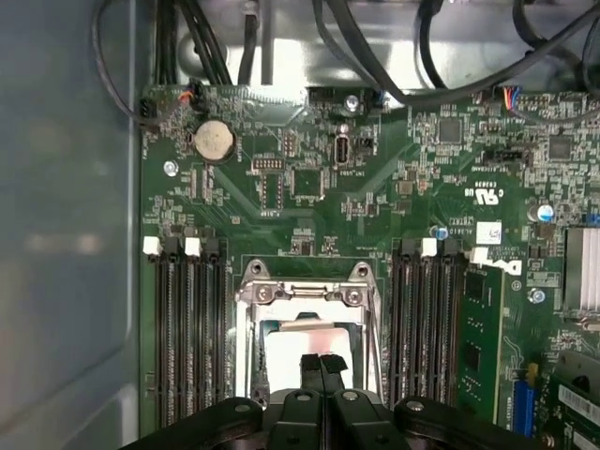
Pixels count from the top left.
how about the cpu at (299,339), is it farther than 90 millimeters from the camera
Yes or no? yes
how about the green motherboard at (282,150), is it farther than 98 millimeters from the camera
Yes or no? yes
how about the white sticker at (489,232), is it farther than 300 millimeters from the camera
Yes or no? no
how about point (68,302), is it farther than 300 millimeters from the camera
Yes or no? no
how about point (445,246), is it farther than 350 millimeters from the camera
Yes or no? no
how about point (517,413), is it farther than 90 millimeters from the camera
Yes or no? yes
